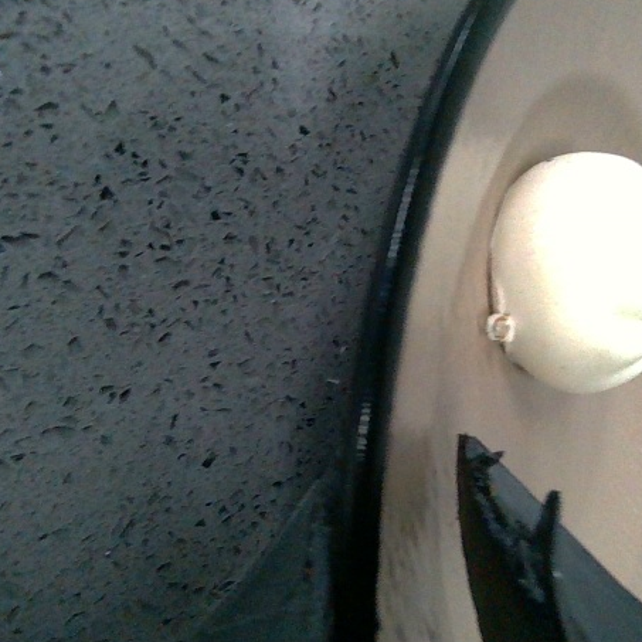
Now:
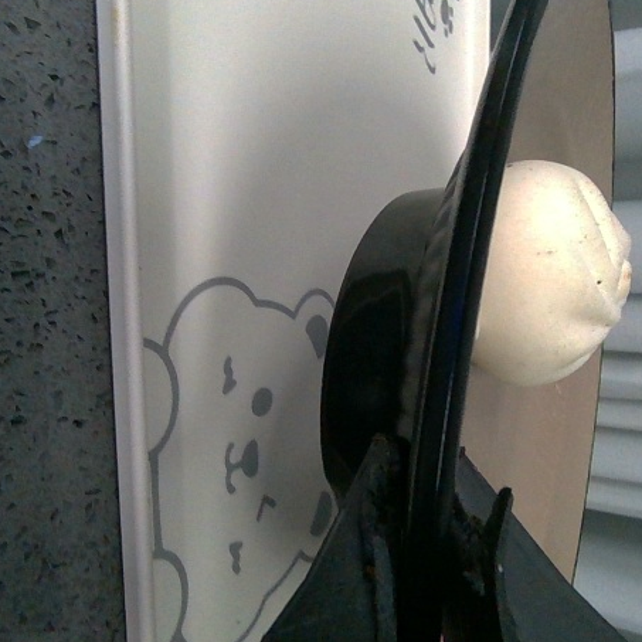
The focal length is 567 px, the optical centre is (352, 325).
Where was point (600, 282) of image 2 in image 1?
moved
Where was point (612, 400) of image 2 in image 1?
out of view
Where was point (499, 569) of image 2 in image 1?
on the gripper
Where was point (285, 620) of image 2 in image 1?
on the gripper
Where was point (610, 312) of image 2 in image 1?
moved
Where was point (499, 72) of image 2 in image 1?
on the gripper
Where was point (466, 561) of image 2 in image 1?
on the gripper
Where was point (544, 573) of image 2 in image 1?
on the gripper
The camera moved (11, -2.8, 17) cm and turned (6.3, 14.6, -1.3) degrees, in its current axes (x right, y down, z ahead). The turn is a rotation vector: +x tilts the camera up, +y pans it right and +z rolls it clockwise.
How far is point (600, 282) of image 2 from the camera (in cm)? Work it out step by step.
Match in image 1: it moved, so can't triangulate
Depth ≈ 13.0 cm
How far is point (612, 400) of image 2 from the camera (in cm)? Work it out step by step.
Match in image 1: out of view, so can't triangulate
Depth ≈ 37.6 cm
